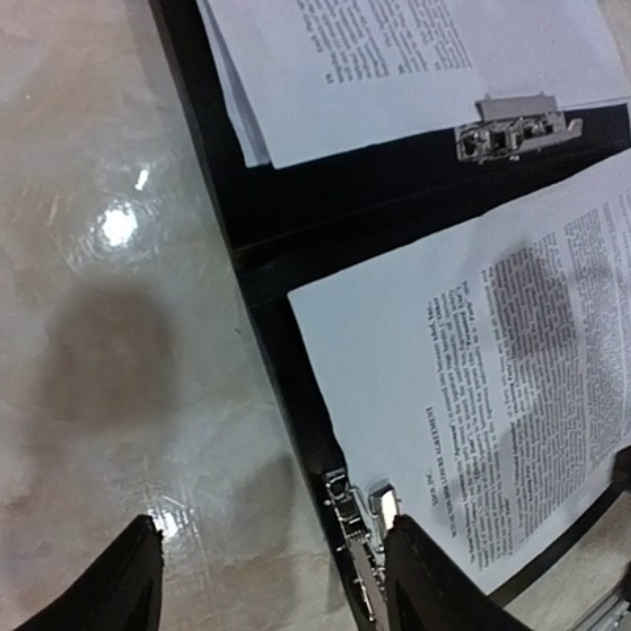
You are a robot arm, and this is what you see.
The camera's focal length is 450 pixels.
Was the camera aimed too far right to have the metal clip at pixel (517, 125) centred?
no
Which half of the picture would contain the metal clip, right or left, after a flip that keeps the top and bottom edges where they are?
left
